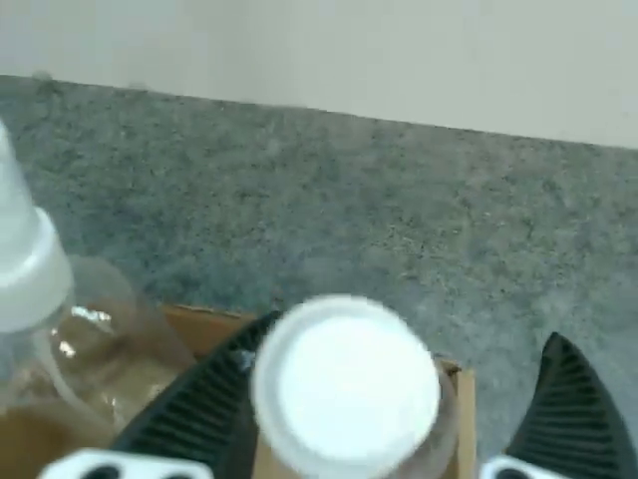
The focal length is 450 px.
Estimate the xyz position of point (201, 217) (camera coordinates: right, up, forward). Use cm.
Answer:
(-6.7, 1.2, 23.4)

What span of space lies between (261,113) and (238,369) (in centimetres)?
20.2

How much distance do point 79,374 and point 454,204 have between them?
186 mm

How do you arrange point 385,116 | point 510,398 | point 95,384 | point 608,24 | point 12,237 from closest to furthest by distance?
point 12,237 < point 95,384 < point 510,398 < point 608,24 < point 385,116

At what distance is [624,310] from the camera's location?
20.7 cm

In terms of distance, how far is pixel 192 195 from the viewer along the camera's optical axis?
24.1cm

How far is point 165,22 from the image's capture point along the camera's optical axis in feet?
0.804

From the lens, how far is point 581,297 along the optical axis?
8.27 inches

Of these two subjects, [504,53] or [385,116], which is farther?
[385,116]

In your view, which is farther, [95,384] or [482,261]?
[482,261]

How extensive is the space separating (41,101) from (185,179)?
4.57 inches

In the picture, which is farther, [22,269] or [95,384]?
[95,384]

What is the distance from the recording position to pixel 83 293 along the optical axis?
0.360ft

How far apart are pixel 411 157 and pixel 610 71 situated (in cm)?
10.6

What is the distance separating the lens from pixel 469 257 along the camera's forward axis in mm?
221

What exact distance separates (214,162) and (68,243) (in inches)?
3.33

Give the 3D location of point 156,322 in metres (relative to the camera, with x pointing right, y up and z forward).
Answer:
(-0.052, -0.025, 0.134)

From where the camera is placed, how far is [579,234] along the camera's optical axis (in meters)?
0.228

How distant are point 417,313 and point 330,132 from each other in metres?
0.119

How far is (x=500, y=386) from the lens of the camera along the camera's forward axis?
19.0 cm

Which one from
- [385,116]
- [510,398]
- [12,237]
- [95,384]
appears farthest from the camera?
[385,116]

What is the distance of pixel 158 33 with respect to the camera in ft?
0.826

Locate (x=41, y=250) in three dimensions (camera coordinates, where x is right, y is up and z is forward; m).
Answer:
(-0.056, -0.002, 0.087)
